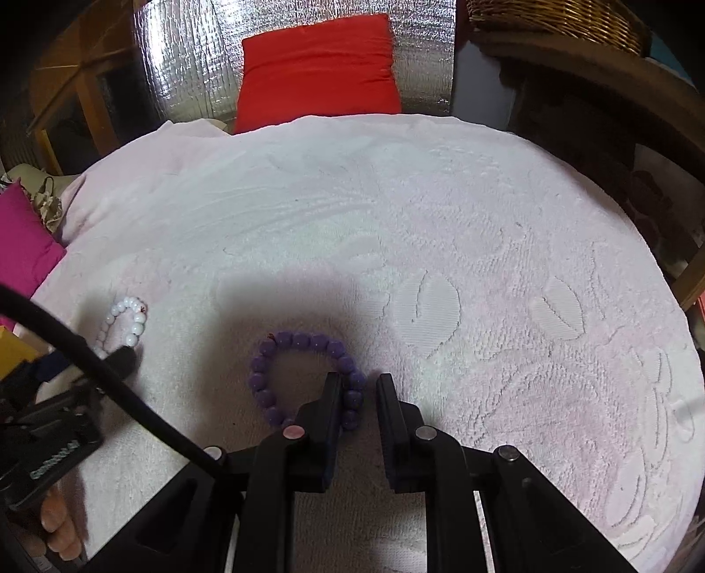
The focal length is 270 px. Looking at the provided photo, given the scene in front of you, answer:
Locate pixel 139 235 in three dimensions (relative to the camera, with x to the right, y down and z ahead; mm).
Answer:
(-245, -85, 226)

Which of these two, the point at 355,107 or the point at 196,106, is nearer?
the point at 355,107

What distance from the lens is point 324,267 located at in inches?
6.60

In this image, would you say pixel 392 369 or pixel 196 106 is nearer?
pixel 392 369

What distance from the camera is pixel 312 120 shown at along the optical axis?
1.200ft

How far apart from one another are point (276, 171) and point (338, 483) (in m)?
0.293

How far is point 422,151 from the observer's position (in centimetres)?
27.6

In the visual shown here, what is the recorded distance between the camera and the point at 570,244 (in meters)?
0.181

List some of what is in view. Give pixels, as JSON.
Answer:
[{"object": "white bracelet", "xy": [125, 323]}, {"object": "purple bead bracelet", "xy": [303, 379]}]

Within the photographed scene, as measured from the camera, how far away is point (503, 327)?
141 mm

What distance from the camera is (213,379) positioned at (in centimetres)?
12.8

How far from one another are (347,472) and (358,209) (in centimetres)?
17.9

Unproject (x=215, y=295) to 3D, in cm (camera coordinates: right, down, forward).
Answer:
(-9.1, -1.0, 16.0)

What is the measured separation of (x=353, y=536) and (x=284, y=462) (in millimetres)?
60

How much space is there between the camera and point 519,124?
0.612 metres

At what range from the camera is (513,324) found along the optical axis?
0.466 ft

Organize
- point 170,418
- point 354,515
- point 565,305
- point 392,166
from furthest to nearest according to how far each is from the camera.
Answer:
point 392,166 > point 565,305 > point 170,418 > point 354,515

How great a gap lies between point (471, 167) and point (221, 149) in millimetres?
392
